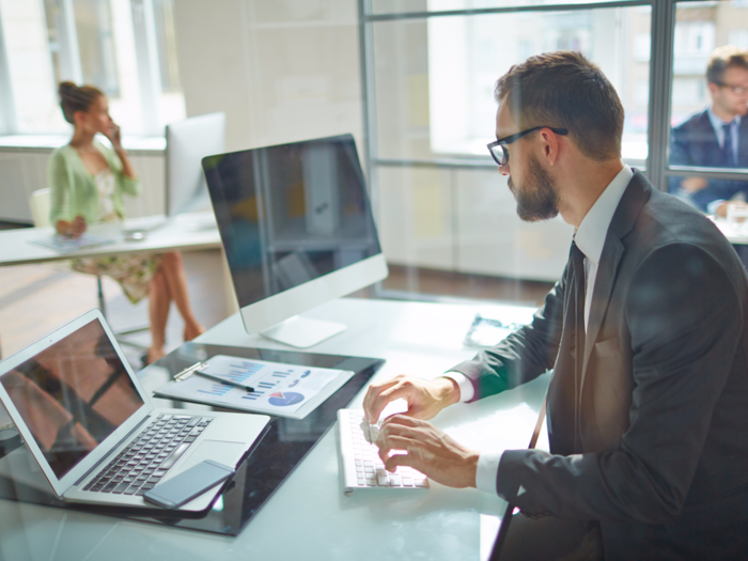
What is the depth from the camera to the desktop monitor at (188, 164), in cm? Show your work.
Edge pixels: (195, 117), (195, 210)
Physical size across the view: about 35.2 cm
Size in pixels = 210 - 117 = 93 px
Focal length: about 660 px
Depth = focal length * physical size / size in pixels = 660 * 35.2 / 93 = 249.8 cm
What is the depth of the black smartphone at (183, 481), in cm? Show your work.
Edge pixels: (152, 504), (224, 465)
Physical size across the view: about 11.2 cm
Size in pixels = sqrt((224 - 152)^2 + (504 - 465)^2) = 82 px
Depth = focal length * physical size / size in pixels = 660 * 11.2 / 82 = 90.1 cm
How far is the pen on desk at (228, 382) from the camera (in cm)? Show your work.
Edge pixels: (194, 372), (254, 390)
Physical size across the view: about 12.1 cm
Size in pixels = sqrt((254 - 194)^2 + (390 - 372)^2) = 63 px
Depth = focal length * physical size / size in pixels = 660 * 12.1 / 63 = 126.8 cm
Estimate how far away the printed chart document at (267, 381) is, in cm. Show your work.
Edge pixels: (154, 392), (354, 373)
Physical size across the view: about 37.7 cm
Size in pixels = sqrt((354 - 154)^2 + (392 - 373)^2) = 201 px
Depth = focal length * physical size / size in pixels = 660 * 37.7 / 201 = 123.8 cm
